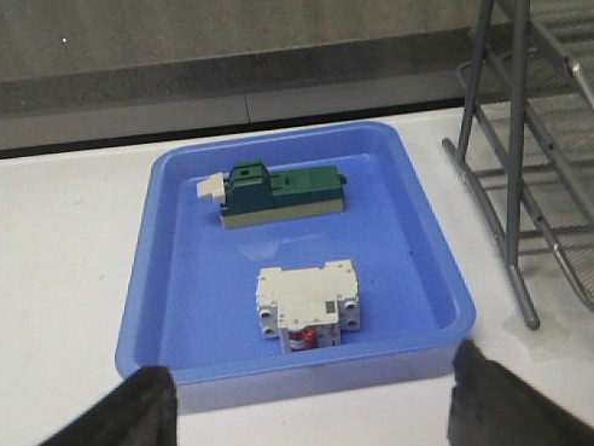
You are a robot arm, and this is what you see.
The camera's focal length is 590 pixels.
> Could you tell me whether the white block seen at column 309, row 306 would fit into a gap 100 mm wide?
Yes
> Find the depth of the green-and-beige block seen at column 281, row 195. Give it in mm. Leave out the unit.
546
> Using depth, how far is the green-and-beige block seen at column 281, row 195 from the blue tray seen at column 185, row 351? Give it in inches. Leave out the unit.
6.8
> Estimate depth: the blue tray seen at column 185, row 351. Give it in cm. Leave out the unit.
45.3
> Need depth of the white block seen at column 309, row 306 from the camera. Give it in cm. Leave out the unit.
42.8
